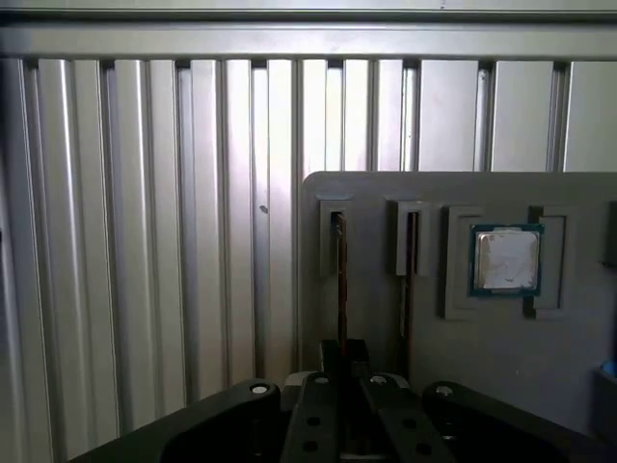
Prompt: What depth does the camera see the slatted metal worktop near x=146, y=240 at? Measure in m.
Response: 0.206 meters.

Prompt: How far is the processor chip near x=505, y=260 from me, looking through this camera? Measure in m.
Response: 0.188 meters.

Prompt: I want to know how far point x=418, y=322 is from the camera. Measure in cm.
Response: 20.4 centimeters.

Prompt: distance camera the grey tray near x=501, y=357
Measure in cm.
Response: 20.6 centimeters.

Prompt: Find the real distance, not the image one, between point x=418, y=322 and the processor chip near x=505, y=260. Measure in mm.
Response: 54 millimeters.

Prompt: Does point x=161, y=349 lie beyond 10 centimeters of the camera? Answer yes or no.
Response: Yes.

